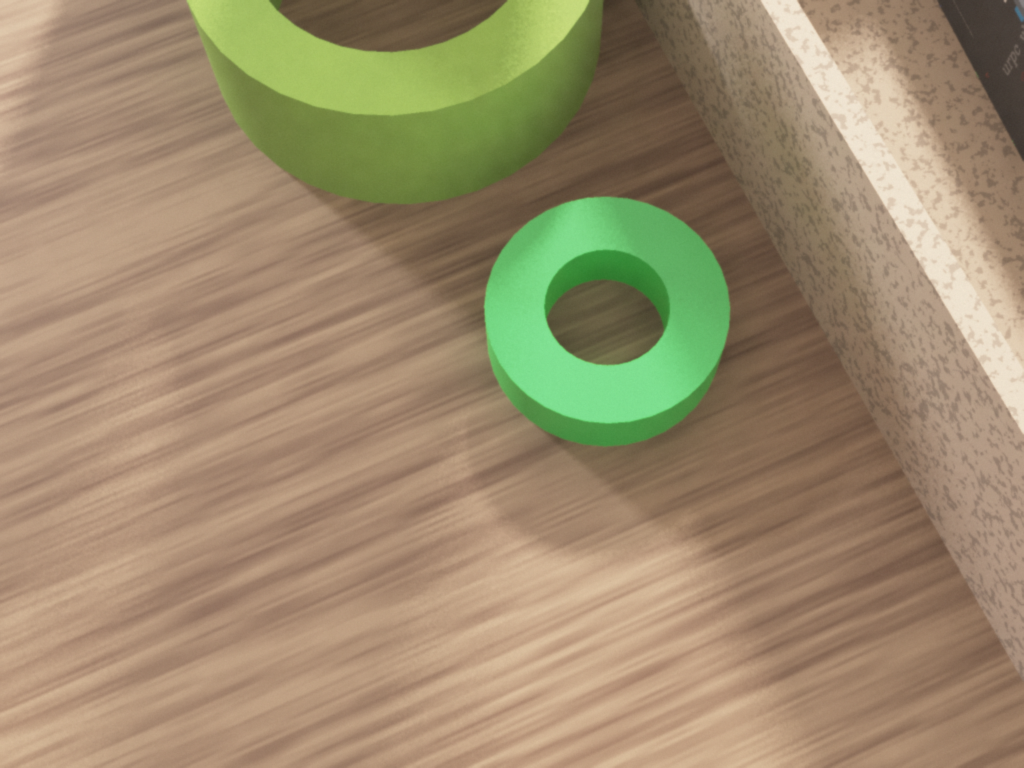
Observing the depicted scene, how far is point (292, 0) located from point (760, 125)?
146mm

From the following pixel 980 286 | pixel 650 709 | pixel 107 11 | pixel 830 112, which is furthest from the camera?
pixel 107 11

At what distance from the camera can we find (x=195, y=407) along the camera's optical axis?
1.308ft

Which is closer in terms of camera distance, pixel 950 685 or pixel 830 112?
pixel 830 112

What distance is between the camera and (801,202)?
0.38m

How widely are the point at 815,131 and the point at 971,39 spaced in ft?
0.32

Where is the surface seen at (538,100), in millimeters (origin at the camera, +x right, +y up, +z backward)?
(7, 74, -394)

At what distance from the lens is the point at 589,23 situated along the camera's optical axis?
39.5 centimetres

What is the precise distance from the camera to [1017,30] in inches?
15.52

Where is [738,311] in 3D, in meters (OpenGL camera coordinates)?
(0.060, 0.019, -0.405)

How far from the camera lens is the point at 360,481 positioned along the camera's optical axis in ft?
1.28

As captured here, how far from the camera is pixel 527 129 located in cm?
40.4

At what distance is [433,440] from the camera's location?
0.39m

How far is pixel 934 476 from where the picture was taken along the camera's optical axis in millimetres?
370

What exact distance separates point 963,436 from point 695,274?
0.08 metres

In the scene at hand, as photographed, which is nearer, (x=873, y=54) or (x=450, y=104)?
(x=450, y=104)

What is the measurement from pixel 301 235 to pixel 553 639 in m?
0.13

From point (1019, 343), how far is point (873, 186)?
0.09m

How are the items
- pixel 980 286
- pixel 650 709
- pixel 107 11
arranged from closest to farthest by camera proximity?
pixel 650 709 < pixel 980 286 < pixel 107 11

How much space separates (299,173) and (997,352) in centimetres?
19.4

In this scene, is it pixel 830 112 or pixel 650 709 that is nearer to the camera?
pixel 830 112

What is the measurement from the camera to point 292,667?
1.230 ft

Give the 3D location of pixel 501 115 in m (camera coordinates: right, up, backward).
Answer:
(-0.003, 0.069, -0.388)
